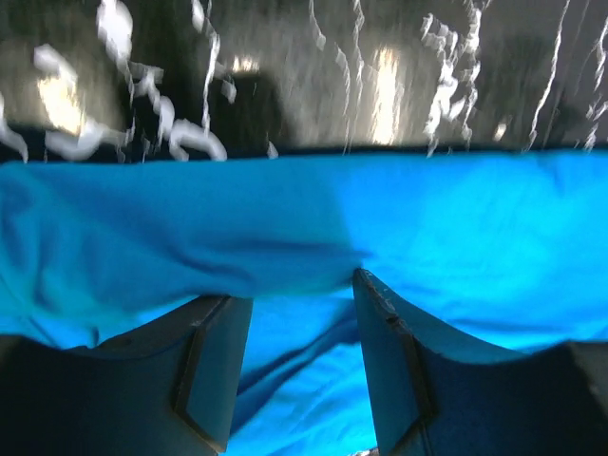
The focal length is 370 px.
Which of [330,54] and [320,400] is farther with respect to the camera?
[320,400]

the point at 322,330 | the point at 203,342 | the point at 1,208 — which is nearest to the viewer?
the point at 203,342

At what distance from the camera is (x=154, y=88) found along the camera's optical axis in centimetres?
11.3

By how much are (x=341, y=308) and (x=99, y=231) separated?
0.334 ft

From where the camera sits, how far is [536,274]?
0.638ft

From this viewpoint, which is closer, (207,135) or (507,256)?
(207,135)

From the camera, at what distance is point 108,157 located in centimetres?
11.8

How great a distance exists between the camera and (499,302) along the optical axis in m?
0.195

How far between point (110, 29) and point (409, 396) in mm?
121

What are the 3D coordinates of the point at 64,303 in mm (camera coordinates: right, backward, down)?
(-81, -123, 24)

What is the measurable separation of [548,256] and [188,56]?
19.3 centimetres

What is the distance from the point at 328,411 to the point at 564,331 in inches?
6.01

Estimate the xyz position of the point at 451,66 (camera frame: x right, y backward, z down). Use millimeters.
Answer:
(56, -141, -64)

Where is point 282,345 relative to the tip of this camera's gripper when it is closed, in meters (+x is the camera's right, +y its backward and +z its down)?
(-0.008, -0.016, 0.032)

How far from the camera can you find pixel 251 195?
0.132m

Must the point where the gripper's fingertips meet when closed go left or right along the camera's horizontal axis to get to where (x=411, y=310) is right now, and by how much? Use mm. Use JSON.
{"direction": "right", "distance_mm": 31}

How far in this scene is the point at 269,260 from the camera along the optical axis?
14.0 centimetres

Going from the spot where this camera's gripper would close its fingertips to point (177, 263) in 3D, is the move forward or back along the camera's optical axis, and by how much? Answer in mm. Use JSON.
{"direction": "back", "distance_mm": 20}

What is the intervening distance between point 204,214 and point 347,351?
92 millimetres

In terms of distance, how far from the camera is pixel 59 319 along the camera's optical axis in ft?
0.414

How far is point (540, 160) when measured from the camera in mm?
166

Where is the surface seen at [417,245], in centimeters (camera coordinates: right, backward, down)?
(4.9, -16.1, 0.6)

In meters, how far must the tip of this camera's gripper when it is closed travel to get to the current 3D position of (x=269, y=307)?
0.020

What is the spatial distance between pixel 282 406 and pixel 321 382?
21 millimetres

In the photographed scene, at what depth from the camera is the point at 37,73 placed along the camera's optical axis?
0.102 m

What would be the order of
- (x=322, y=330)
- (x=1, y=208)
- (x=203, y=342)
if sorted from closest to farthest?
(x=203, y=342), (x=1, y=208), (x=322, y=330)

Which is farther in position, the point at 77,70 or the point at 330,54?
the point at 330,54
